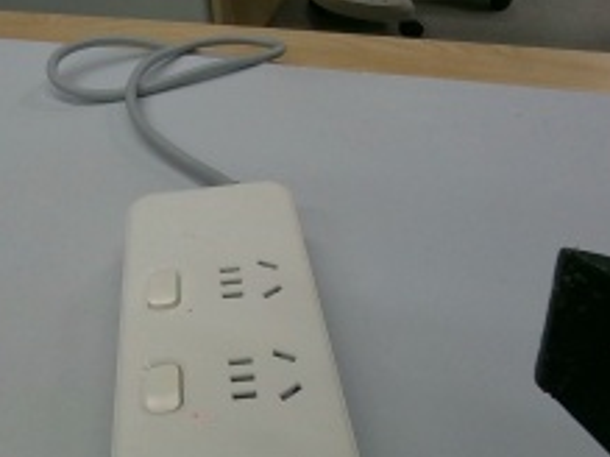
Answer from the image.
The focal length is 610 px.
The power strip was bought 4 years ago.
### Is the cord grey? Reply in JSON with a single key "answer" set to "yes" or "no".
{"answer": "yes"}

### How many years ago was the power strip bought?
The power strip was bought 4 years ago.

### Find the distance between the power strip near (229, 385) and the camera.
~18.7 cm

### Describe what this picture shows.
A white power strip with a grey cord lies on a light grey tabletop with a wooden edge, and a black object pokes in at the right.

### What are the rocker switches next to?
The socket holes

